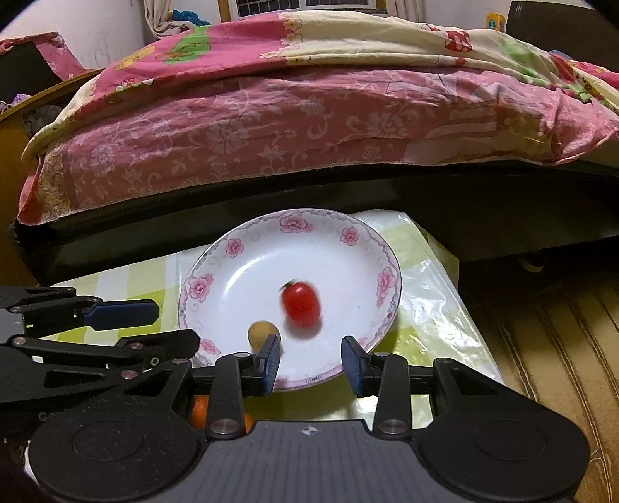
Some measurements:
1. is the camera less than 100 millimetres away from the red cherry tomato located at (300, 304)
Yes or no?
No
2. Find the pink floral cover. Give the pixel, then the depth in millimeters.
(310, 116), 251 millimetres
